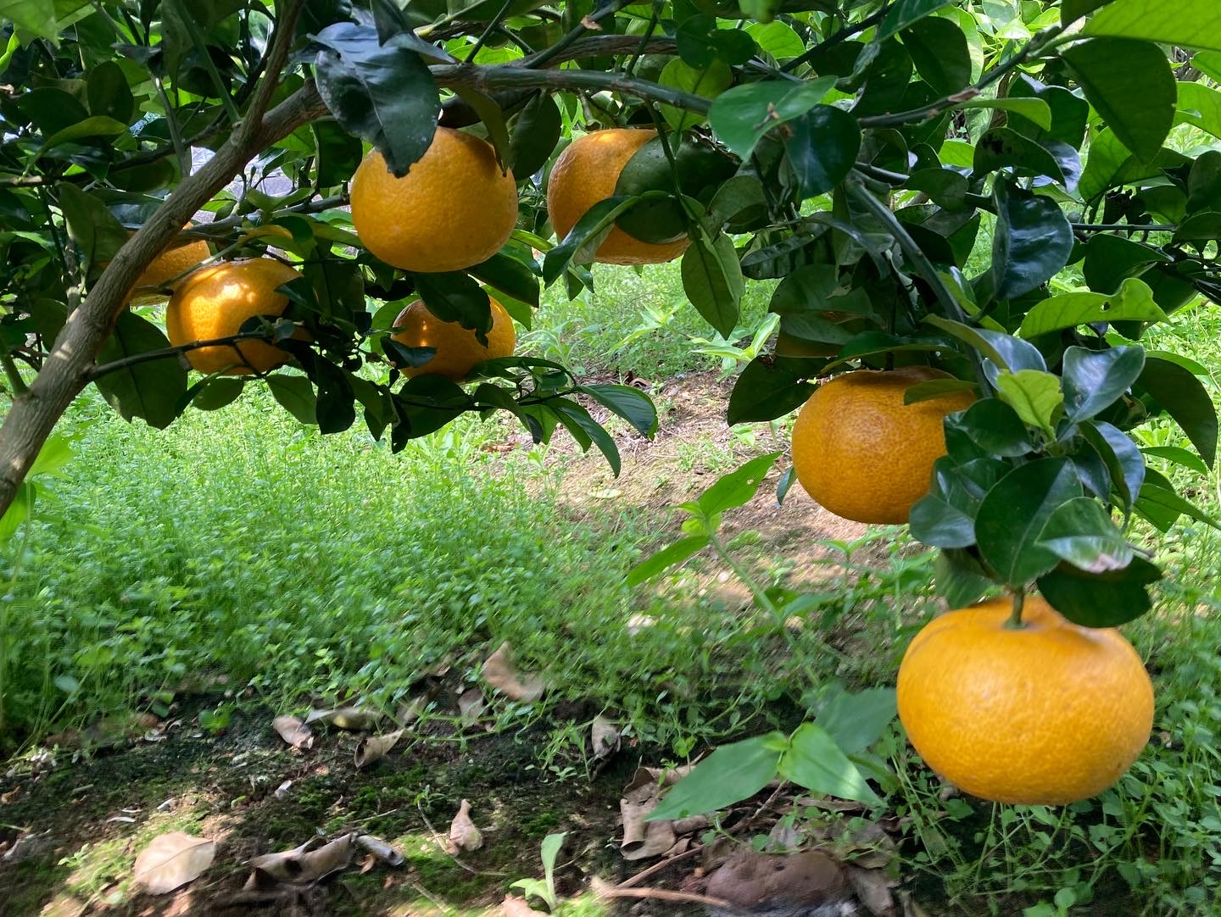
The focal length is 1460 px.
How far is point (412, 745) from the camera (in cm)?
117.2
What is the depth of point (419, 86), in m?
0.582
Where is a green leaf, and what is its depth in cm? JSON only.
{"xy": [379, 91], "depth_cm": 57.9}
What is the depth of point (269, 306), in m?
0.791
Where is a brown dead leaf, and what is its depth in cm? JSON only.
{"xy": [172, 861], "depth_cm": 98.7}
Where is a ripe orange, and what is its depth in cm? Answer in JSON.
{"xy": [1023, 703], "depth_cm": 52.3}
